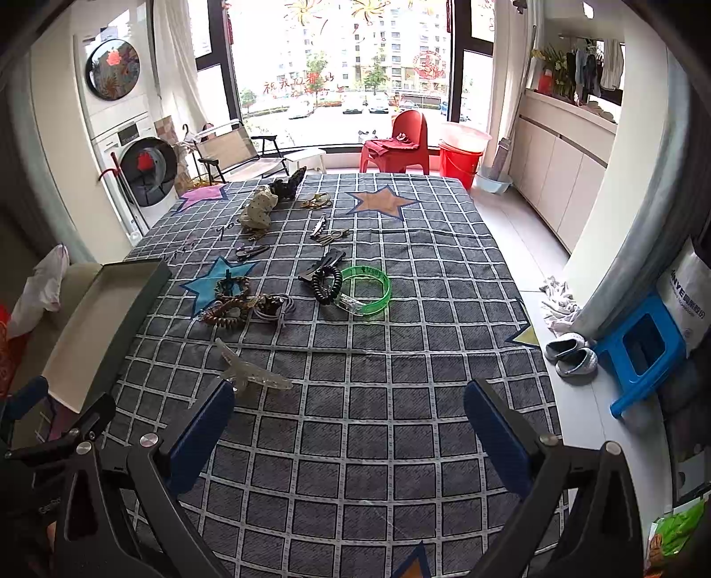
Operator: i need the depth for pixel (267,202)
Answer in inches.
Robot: Its depth is about 18.1 inches.
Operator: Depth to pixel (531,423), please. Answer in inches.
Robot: 8.5 inches.
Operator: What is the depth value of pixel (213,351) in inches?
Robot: About 11.8 inches from the camera.
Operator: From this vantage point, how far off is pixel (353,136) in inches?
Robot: Approximately 74.9 inches.
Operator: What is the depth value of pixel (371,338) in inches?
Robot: Close to 12.0 inches.
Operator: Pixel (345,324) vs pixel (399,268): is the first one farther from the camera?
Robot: no
